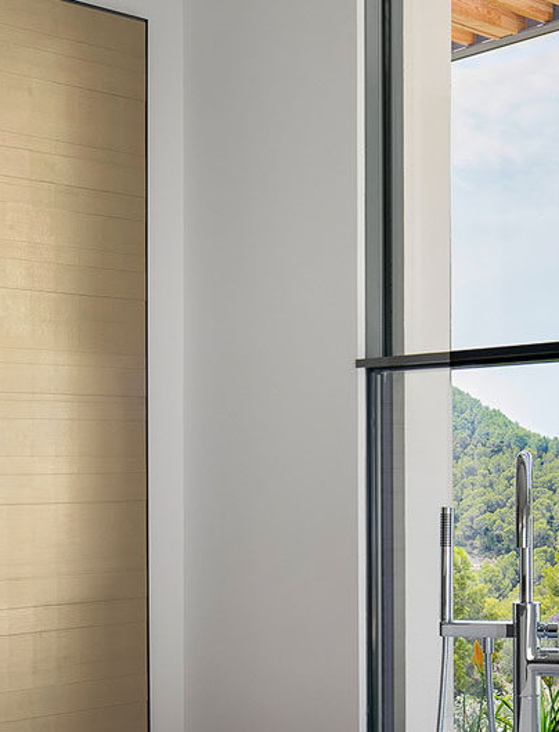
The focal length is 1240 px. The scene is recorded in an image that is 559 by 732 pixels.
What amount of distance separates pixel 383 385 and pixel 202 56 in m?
1.30

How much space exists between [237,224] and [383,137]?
58 centimetres

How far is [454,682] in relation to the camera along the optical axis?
3217 mm

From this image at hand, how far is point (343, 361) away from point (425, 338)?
0.24m

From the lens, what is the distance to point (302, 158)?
3.69 m

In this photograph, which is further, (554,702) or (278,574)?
(278,574)

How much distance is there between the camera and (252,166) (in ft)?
12.7

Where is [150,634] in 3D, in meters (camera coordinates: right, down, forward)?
(-0.41, 0.84, 3.90)

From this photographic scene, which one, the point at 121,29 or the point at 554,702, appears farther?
the point at 121,29

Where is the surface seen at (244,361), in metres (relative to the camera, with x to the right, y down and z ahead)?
(-0.11, -0.01, 3.83)

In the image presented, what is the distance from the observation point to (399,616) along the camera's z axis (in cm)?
338

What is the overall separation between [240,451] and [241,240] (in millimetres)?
649

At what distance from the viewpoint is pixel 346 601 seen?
3.44m

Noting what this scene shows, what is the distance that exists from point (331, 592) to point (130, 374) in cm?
96

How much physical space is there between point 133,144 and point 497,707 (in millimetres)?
2036

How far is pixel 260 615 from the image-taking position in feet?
12.1

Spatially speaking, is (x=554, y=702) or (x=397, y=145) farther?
(x=397, y=145)

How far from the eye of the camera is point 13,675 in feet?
11.7

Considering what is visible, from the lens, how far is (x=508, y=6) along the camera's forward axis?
330 centimetres

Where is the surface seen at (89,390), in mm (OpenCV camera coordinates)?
(-571, 78, 3804)

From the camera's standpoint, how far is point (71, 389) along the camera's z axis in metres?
3.76
